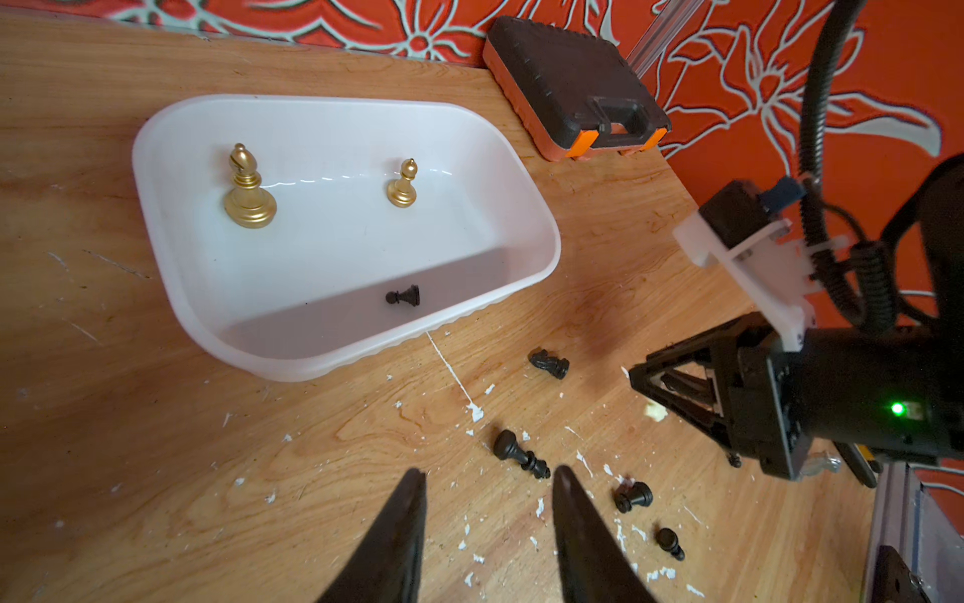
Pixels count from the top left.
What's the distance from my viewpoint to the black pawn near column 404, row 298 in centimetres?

25.3

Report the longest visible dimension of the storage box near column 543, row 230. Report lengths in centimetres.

24.9

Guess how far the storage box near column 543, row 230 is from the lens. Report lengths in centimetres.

28.3

